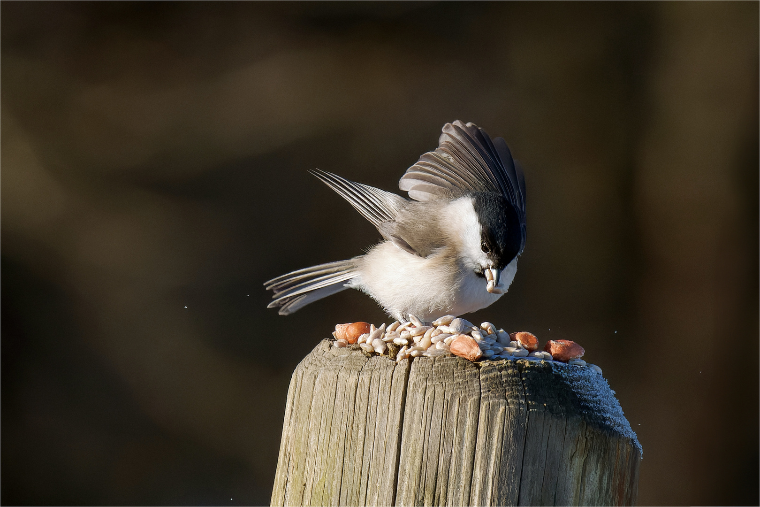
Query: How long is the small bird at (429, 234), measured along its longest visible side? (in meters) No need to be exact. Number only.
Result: 0.12
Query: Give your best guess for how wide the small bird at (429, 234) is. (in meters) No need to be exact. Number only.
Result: 0.07
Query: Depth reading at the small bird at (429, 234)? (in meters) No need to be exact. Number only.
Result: 0.37
